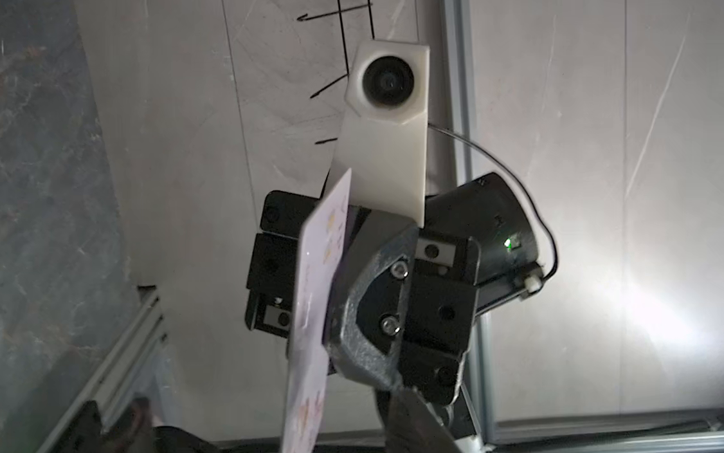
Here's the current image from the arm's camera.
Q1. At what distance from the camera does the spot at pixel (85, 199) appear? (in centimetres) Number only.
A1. 45.6

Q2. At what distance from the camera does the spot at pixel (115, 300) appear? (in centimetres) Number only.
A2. 51.3

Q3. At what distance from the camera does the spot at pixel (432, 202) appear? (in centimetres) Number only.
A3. 28.6

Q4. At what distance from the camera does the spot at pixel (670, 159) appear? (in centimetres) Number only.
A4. 66.7

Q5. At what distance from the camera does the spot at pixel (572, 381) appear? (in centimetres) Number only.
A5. 76.6

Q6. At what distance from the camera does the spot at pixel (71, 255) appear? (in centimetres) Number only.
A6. 42.2

